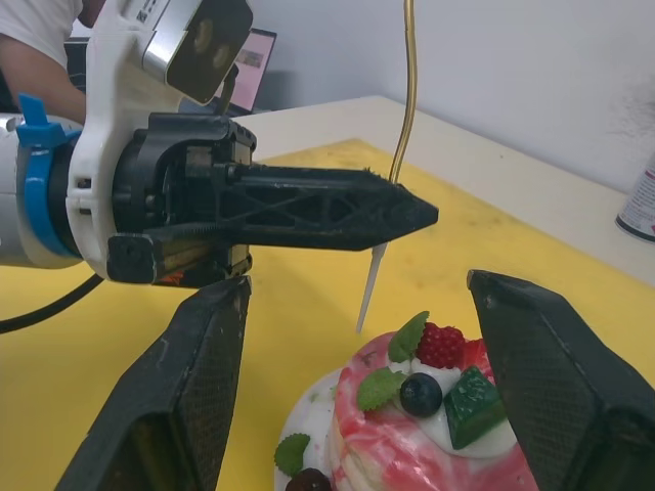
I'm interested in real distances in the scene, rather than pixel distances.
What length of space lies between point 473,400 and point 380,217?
0.07 metres

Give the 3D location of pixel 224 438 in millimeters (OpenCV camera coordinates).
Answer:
(-20, 39, 77)

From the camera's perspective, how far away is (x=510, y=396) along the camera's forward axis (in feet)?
0.27

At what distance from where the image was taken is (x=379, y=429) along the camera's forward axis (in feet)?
0.46

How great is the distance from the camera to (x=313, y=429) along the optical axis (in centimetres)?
19.2

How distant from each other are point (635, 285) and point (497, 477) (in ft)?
0.94

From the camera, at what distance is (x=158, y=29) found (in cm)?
12.8

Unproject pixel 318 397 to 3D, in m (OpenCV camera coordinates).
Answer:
(-0.005, 0.082, 0.207)

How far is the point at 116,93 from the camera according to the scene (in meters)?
0.13

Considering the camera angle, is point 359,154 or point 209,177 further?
point 359,154

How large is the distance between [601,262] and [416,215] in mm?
309

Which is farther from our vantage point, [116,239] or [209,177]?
[209,177]

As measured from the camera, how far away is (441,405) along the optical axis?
138mm

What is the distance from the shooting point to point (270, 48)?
3.218ft

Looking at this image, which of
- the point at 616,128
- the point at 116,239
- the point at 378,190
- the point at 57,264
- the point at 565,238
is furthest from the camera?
the point at 616,128

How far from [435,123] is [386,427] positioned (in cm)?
63.9

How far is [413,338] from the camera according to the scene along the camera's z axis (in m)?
0.15
